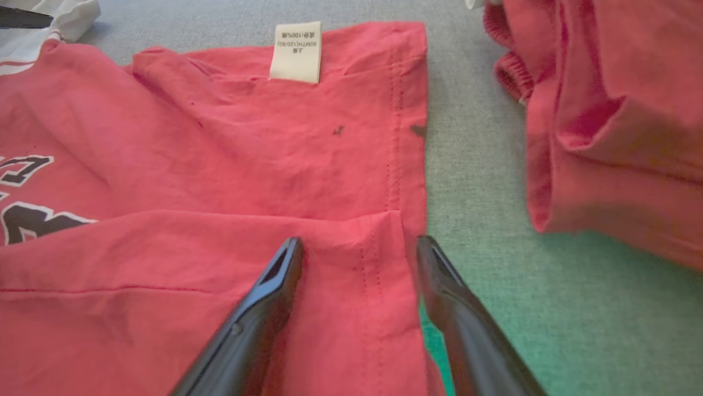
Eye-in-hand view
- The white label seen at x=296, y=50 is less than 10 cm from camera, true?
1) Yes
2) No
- 2)
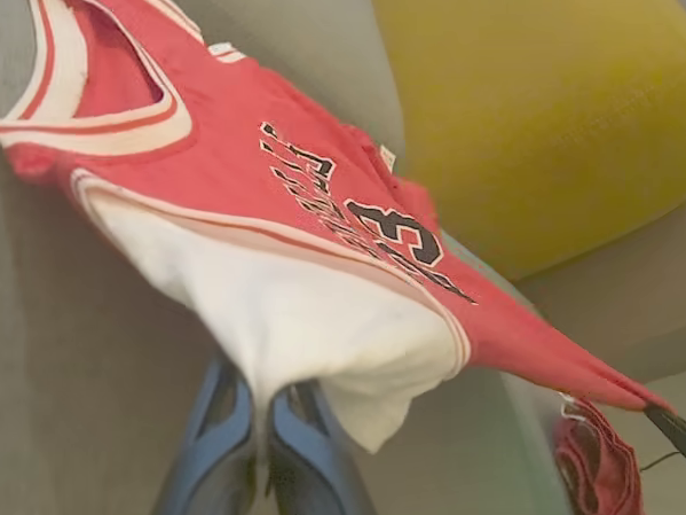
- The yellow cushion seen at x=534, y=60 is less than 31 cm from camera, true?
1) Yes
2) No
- 2)
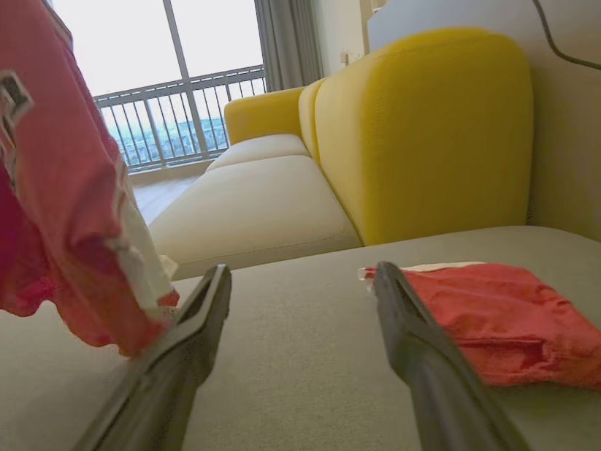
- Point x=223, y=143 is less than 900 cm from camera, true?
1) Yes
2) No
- 1)
